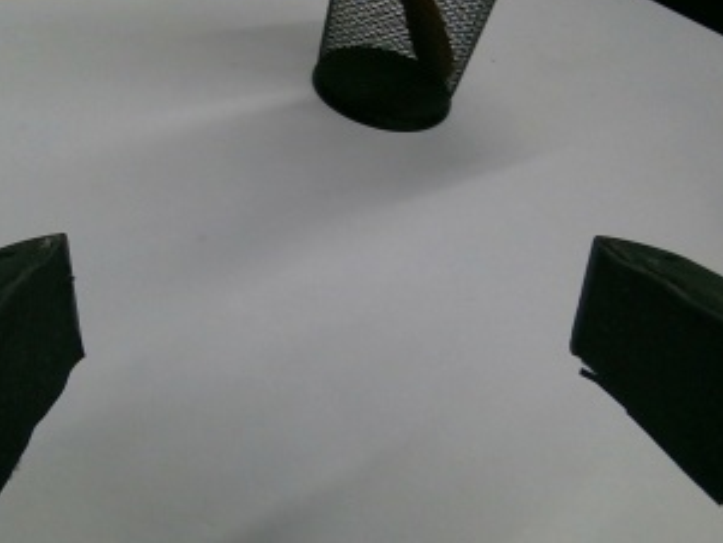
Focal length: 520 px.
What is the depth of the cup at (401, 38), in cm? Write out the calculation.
True span ~ 7.8 cm
Endpoints: (324, 22), (472, 54)
Span in the image = sqrt((472 - 324)**2 + (54 - 22)**2) = 151 px
Depth = focal length * true span / span in the image = 520 * 7.8 / 151 = 26.9 cm
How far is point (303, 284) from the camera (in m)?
0.202
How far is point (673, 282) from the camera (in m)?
0.076
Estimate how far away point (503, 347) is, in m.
0.198
